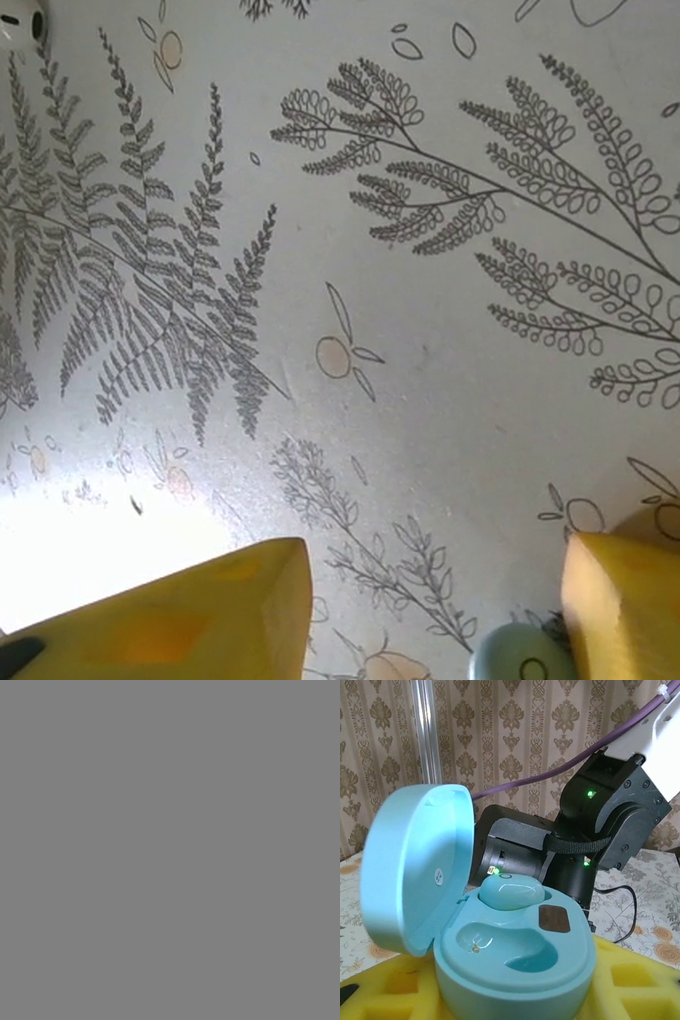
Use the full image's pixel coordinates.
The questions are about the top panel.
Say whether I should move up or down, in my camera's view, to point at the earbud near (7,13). Up
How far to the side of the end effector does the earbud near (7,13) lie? Left 0.103 m
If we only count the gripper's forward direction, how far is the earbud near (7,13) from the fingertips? 0.098 m
